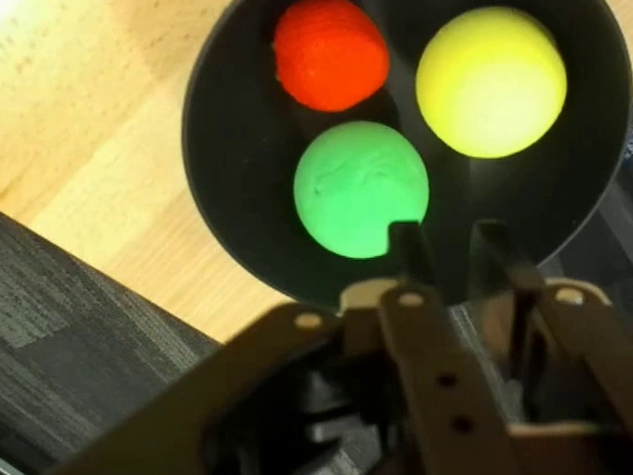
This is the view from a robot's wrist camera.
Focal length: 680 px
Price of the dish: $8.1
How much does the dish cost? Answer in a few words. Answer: It costs $8.1
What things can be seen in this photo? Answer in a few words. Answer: Three coloured balls, black dish, gripper, wooden surface
For this photo, is the spot at pixel x=518, y=44 or the spot at pixel x=612, y=379 closer to the camera? Answer in JSON. Answer: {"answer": "spot at pixel x=612, y=379"}
Tell me how far it is between the green ball at pixel x=359, y=189 and the yellow ball at pixel x=491, y=83. I need it in centimetres. Answer in JSON. Answer: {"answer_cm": 6.5}
Let me check the distance from the spot at pixel x=117, y=354 to the spot at pixel x=518, y=44. I need it in centimetres. Answer in JSON. Answer: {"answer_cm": 155.6}
I'm trying to figure out how much farther back the spot at pixel x=117, y=354 is than the spot at pixel x=417, y=373. Any idea, in centimetres? Answer in JSON. Answer: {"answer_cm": 156.5}
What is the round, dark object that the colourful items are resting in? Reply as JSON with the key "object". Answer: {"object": "black bowl or plate"}
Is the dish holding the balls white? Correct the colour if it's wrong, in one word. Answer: Black
